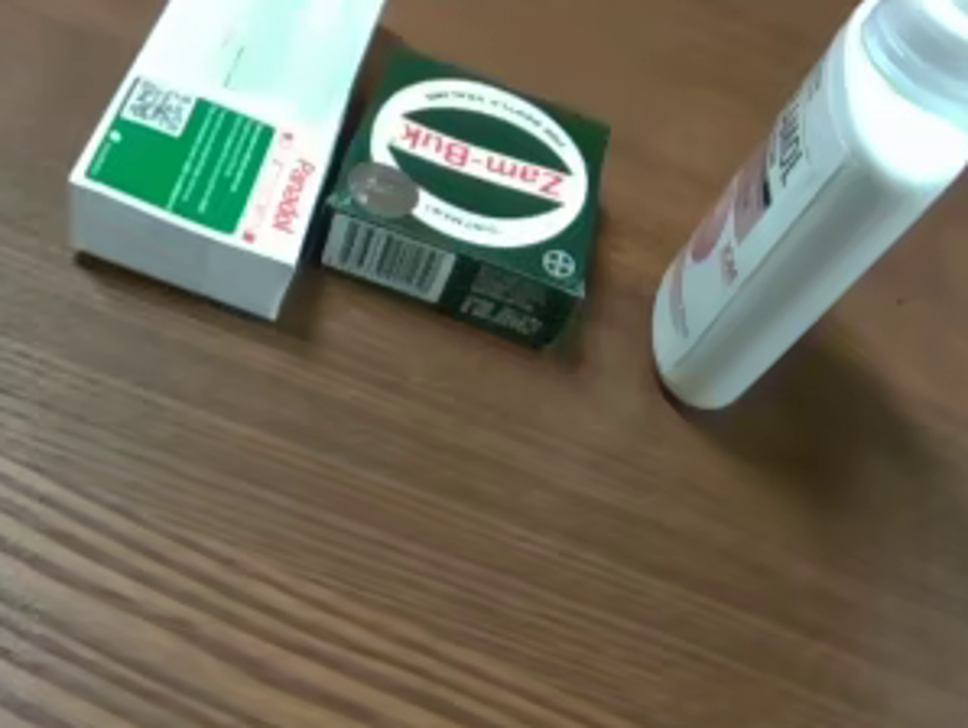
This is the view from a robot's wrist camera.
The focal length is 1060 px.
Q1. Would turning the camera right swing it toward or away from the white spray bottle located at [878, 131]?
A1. Toward.

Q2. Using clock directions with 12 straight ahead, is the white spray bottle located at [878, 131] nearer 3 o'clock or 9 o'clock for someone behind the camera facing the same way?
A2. 3 o'clock.

